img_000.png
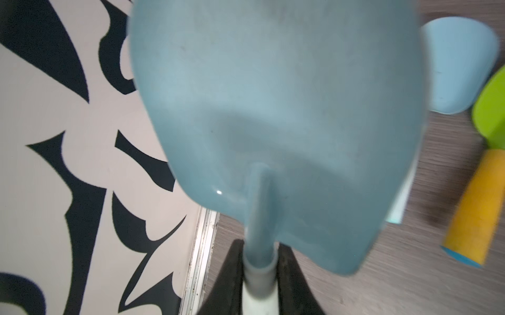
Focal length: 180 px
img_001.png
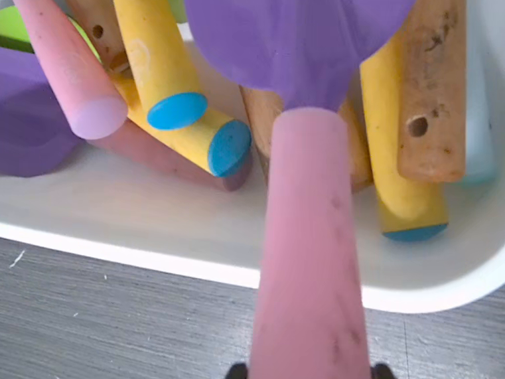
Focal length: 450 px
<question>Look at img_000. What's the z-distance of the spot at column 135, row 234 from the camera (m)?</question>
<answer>Roughly 0.243 m.</answer>
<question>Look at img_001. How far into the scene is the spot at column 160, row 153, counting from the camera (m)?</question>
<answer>Roughly 0.242 m.</answer>
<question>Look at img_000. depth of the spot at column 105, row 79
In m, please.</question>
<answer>Roughly 0.174 m.</answer>
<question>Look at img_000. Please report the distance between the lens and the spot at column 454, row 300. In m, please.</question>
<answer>Roughly 0.178 m.</answer>
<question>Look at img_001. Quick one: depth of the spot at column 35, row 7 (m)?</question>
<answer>Roughly 0.232 m.</answer>
